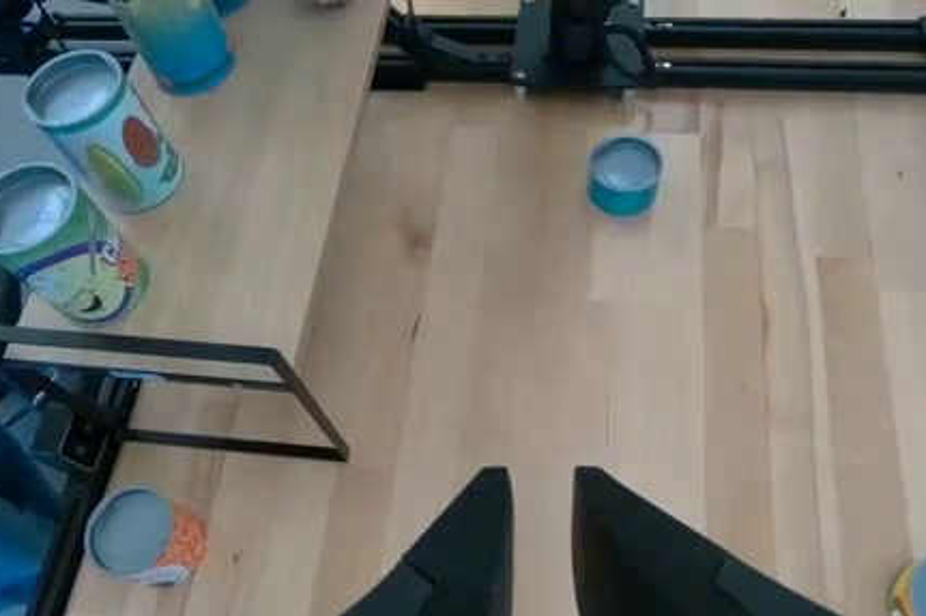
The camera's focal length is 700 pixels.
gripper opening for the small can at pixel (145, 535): 6 centimetres.
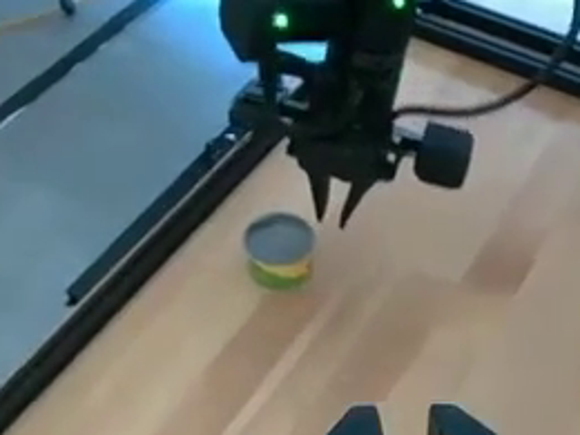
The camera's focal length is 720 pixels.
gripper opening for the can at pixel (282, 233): 6 centimetres.
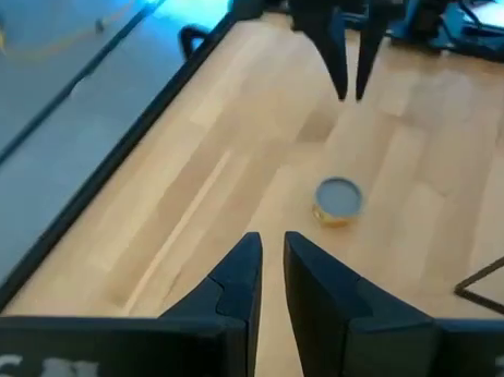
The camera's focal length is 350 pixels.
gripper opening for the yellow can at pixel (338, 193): 6 centimetres.
